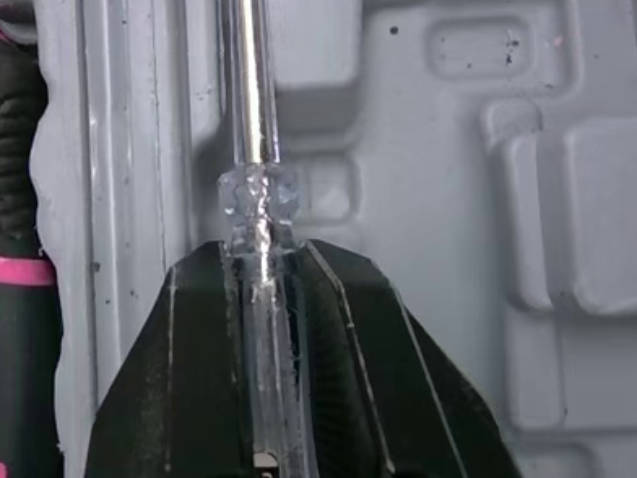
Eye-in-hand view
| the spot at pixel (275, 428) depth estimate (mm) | 89 |
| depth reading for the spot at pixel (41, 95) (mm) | 99 |
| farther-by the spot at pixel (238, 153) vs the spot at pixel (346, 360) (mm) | 34 |
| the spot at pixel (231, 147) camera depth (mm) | 105 |
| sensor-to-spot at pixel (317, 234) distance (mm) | 110 |
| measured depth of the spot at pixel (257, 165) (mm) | 101 |
